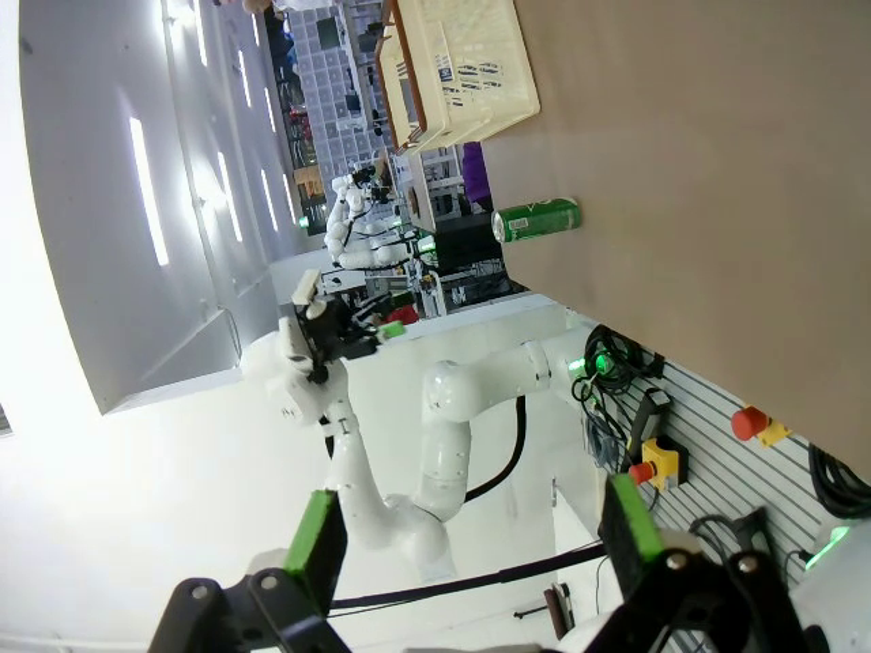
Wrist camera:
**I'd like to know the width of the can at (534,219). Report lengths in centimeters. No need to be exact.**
Looks like 5 centimeters.

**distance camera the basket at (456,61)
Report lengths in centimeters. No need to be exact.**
It's 70 centimeters away.

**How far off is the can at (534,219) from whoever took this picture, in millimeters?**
Looks like 709 millimeters.

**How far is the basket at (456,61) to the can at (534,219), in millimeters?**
Estimated: 288 millimeters.

